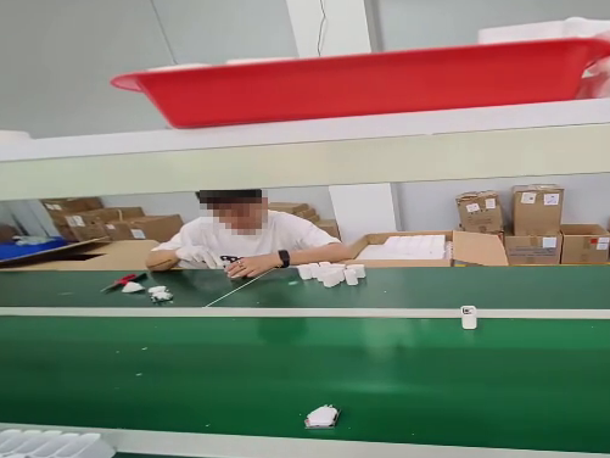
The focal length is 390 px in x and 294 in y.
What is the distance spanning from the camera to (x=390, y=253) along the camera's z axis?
1.552 m

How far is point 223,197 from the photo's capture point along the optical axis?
1357mm

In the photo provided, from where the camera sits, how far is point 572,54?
249mm

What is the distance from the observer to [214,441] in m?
0.525

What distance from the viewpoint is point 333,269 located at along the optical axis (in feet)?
3.734

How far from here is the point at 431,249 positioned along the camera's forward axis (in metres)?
1.481

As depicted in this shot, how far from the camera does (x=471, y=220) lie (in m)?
3.017

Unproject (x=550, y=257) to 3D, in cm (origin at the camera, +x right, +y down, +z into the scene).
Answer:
(201.4, 24.8, 287.9)

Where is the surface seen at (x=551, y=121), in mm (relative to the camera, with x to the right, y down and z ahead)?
(161, -98, 251)

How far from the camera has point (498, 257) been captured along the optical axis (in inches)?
49.32

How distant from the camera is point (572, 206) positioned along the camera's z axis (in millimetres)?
2807
